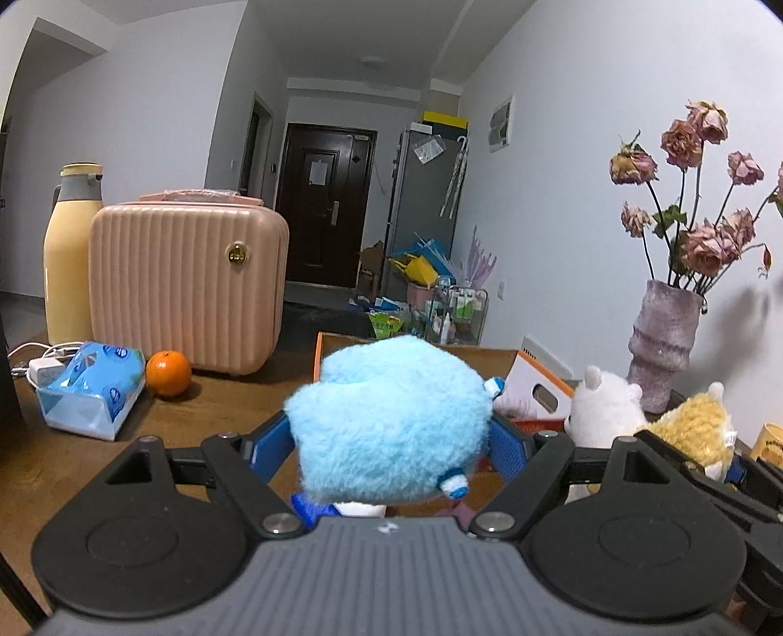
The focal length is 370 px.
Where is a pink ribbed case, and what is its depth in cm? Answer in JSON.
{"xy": [186, 289], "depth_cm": 43.4}
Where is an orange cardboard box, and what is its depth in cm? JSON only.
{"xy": [543, 376], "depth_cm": 50.6}
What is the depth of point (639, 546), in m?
0.044
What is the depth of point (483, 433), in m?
0.129
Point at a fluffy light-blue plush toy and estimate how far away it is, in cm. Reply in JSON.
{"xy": [391, 420], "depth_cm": 12.2}
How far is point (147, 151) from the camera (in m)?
2.137
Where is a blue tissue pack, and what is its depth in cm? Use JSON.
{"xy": [90, 386], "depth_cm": 28.4}
